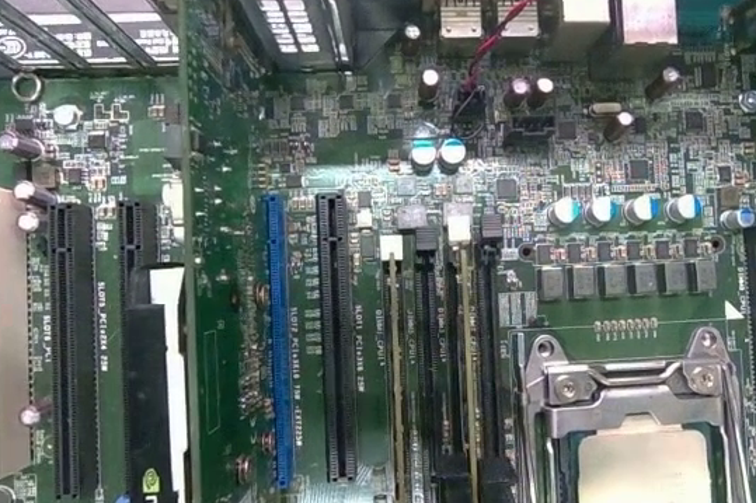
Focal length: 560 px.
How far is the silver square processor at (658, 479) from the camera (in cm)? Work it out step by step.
Actual size: about 4.3 cm
Edges: (578, 479), (710, 479)
Size in pixels = 710 - 578 = 132 px
Depth = focal length * actual size / size in pixels = 560 * 4.3 / 132 = 18.2 cm
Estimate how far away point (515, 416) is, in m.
0.181
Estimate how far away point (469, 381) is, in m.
0.172
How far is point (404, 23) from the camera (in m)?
0.182
